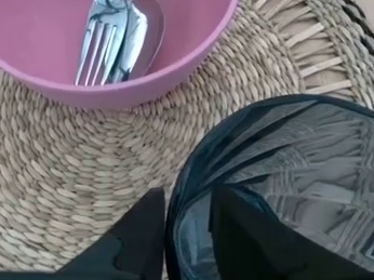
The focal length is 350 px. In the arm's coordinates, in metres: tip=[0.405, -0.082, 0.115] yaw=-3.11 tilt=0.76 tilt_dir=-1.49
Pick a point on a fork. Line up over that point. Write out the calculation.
Fork: pixel (97, 31)
Going straight down, the gripper lands at: (177, 240)
Gap right in the picture: about -0.049 m
Gap up in the picture: about 0.131 m
Picture right, in the arm's axes = (cos(yaw), sin(yaw)) = (cos(-3.11), sin(-3.11)) = (-1.000, -0.032)
Picture up, in the arm's axes = (-sin(yaw), cos(yaw)) = (0.032, -1.000)
Move = gap right * picture right + gap up * picture up = -0.049 * (-1.000, -0.032) + 0.131 * (0.032, -1.000) = (0.053, -0.129) m
New position = tip + move = (0.405, -0.082) + (0.053, -0.129) = (0.458, -0.211) m
Length of the move = sqrt(0.053^2 + (-0.129)^2) = 0.139 m
Lined up before moving (within 0.02 m)? 0.139 >= 0.02, so no
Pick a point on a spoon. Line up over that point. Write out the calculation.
Spoon: pixel (144, 24)
Going straight down, the gripper lands at: (177, 240)
Gap right in the picture: about -0.018 m
Gap up in the picture: about 0.129 m
Picture right, in the arm's axes = (cos(yaw), sin(yaw)) = (cos(-3.11), sin(-3.11)) = (-1.000, -0.032)
Picture up, in the arm's axes = (-sin(yaw), cos(yaw)) = (0.032, -1.000)
Move = gap right * picture right + gap up * picture up = -0.018 * (-1.000, -0.032) + 0.129 * (0.032, -1.000) = (0.022, -0.128) m
New position = tip + move = (0.405, -0.082) + (0.022, -0.128) = (0.427, -0.210) m
Length of the move = sqrt(0.022^2 + (-0.128)^2) = 0.130 m
Lined up before moving (within 0.02 m)? 0.130 >= 0.02, so no
